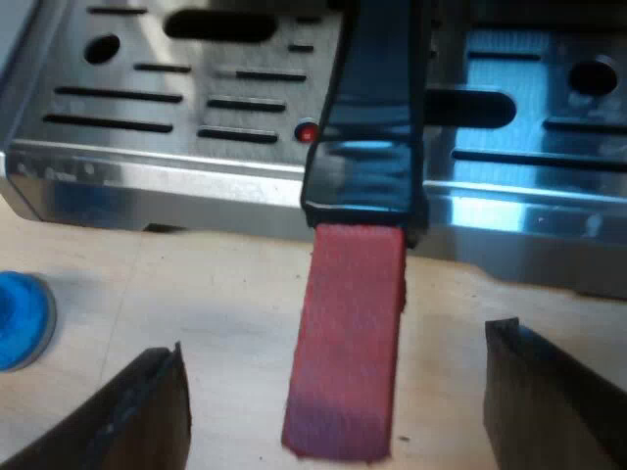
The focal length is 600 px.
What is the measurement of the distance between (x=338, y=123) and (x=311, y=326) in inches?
1.81

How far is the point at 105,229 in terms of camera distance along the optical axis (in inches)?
12.73

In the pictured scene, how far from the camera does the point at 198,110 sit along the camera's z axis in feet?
0.885

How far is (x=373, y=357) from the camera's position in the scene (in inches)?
4.59

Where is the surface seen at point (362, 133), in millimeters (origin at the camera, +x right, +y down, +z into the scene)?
(9, -25, 132)

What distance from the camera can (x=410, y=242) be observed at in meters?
0.133

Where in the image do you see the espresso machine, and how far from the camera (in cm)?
[195, 186], 26.0 cm

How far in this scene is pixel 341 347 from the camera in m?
0.119

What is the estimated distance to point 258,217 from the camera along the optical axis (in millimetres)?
265

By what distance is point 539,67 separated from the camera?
246 mm

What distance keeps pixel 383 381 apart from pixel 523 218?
0.135 m

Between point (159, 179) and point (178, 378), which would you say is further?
point (159, 179)

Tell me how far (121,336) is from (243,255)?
7.2 cm

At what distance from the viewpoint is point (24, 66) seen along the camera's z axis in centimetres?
30.5

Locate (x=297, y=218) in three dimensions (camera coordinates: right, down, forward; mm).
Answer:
(-11, -12, 258)

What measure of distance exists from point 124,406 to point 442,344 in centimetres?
19.9

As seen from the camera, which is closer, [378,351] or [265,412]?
[378,351]

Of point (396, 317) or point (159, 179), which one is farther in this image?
point (159, 179)

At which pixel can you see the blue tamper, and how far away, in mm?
(19, 319), 294 mm
